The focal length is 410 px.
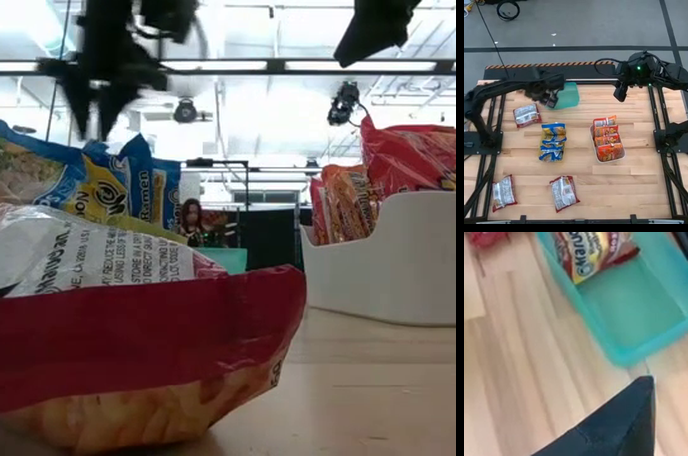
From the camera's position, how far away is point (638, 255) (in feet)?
1.723

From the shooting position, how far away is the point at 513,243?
543 mm

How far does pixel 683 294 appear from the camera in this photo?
1.600 feet

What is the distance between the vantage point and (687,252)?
1.725 feet

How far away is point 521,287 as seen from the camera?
1.685ft

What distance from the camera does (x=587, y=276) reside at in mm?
487

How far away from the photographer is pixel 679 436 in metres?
0.423

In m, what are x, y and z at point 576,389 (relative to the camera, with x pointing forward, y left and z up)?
(0.452, -0.002, -0.048)

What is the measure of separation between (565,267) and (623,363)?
0.124 metres

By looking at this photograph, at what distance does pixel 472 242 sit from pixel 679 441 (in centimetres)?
33.2

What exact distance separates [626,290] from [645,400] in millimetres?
425

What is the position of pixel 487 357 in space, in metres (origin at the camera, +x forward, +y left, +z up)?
(0.474, 0.089, -0.014)

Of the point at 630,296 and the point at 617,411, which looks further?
the point at 630,296

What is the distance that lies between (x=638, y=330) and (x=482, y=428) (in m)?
0.190

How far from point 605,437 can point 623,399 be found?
0.019 metres

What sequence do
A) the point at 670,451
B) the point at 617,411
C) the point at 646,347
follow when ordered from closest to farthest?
1. the point at 617,411
2. the point at 670,451
3. the point at 646,347

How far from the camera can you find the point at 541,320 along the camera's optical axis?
492 millimetres

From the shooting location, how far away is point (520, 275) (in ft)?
1.706

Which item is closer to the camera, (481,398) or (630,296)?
(481,398)

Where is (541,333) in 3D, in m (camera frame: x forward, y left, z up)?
(0.484, 0.035, 0.012)

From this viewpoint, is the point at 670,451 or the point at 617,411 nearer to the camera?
the point at 617,411

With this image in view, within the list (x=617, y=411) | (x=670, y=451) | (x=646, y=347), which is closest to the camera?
(x=617, y=411)

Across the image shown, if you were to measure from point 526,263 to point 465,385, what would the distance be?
0.164 m
